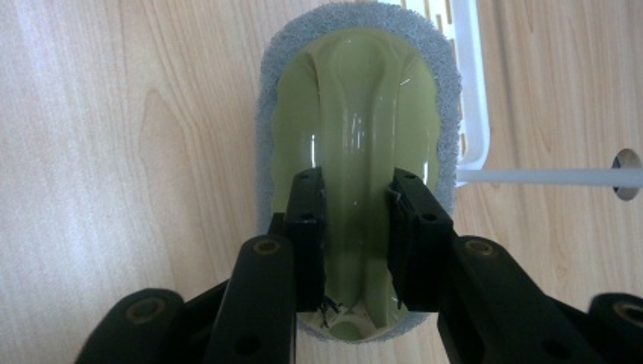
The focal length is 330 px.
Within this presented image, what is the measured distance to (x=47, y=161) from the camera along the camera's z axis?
0.495 ft

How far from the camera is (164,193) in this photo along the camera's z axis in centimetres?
16.9

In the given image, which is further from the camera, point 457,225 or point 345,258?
point 457,225

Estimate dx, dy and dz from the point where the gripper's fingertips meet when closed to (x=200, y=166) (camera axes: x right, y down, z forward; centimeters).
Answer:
(-7.3, -1.5, 6.3)

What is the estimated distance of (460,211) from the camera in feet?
0.79

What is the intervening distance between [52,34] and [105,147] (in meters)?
0.06

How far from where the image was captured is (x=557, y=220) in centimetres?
28.2

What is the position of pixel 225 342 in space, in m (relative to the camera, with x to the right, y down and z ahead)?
(-0.014, 0.024, 0.049)

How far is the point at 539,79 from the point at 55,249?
13.58 inches

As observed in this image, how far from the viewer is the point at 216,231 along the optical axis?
0.18 m

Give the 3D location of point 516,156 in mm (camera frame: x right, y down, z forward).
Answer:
(156, -20, 262)

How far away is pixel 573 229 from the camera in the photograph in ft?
0.95

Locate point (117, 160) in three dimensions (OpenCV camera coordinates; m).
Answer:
(-0.100, -0.011, 0.161)

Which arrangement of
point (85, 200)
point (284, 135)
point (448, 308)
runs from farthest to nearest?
point (85, 200) > point (284, 135) > point (448, 308)

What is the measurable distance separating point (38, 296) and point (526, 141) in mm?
330

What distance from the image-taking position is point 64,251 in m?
0.15

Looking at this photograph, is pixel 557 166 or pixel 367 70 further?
pixel 557 166

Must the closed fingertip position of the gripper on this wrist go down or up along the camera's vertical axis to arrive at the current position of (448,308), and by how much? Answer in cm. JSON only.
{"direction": "down", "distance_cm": 2.2}

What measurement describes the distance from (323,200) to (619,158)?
1.184ft

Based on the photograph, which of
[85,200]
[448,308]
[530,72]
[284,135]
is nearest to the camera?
[448,308]

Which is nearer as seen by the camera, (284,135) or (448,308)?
(448,308)

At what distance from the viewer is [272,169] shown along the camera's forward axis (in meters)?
0.11

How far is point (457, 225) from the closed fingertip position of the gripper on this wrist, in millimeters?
160

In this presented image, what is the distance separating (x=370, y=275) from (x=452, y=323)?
0.088ft

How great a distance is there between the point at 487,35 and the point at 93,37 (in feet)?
0.84

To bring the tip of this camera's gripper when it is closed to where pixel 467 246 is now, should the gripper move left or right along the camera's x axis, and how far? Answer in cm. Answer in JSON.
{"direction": "right", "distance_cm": 2.3}

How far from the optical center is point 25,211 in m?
0.15
